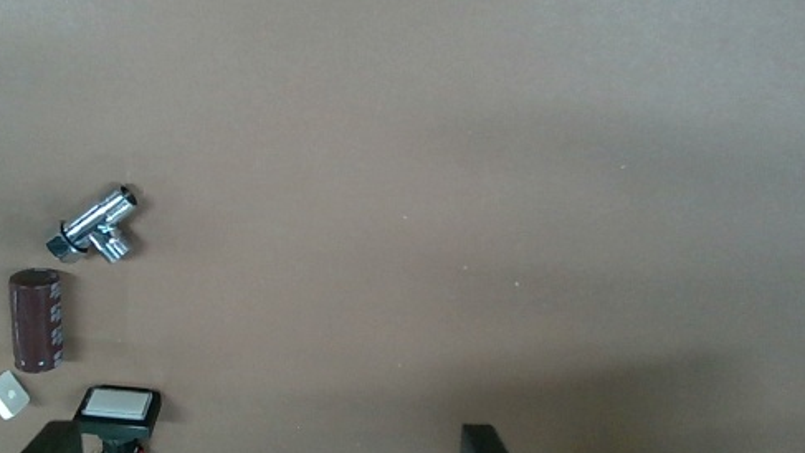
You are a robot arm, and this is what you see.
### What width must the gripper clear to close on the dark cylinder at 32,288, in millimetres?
29 millimetres wide.

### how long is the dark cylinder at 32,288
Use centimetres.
It's about 6.4 centimetres long.

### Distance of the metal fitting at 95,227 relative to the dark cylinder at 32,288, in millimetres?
That's roughly 56 millimetres.

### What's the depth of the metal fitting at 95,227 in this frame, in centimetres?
The metal fitting at 95,227 sits about 38.6 centimetres away.

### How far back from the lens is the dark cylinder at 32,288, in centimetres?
39.2 centimetres.

